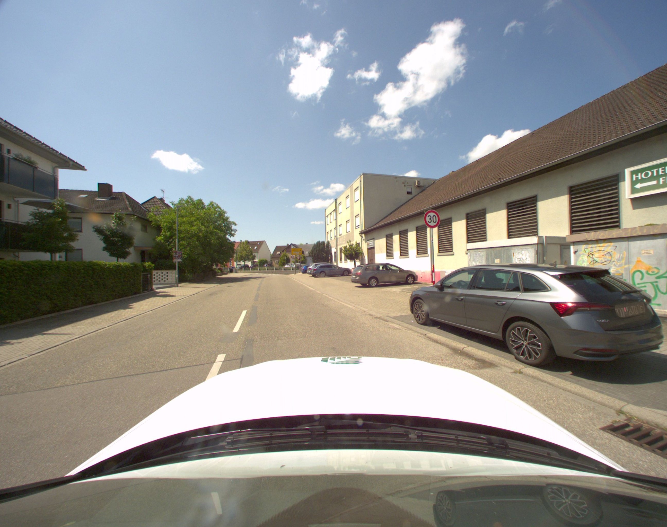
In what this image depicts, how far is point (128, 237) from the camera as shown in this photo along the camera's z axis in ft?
47.4

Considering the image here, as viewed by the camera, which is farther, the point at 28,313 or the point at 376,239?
the point at 376,239

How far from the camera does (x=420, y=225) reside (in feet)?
59.1

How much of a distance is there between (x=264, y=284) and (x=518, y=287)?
58.3 ft

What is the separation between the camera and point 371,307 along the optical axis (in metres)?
8.71

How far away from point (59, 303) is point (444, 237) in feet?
59.7

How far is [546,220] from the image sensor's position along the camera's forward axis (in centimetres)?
982

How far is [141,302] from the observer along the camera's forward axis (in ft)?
39.4

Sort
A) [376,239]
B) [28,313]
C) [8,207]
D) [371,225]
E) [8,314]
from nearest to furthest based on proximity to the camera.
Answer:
[8,314] → [28,313] → [8,207] → [376,239] → [371,225]

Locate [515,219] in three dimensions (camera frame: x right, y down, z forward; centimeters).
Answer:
(789, -185, 1107)

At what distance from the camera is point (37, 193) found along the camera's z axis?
1215 cm

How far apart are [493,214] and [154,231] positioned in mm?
33092

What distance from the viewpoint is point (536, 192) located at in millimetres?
10149

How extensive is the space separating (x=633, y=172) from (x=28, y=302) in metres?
18.9

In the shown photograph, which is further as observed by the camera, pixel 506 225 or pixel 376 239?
pixel 376 239

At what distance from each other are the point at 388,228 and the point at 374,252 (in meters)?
4.06

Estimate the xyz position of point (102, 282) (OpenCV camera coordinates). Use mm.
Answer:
(-10727, 903, 11339)

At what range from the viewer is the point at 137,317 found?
8.45 m

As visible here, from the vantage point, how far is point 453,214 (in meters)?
14.8

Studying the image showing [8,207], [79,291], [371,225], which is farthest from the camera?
[371,225]

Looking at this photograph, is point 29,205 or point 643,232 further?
point 29,205

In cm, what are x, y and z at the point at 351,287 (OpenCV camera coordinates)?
(89, 159, 1613)

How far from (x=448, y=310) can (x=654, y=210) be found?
735 cm
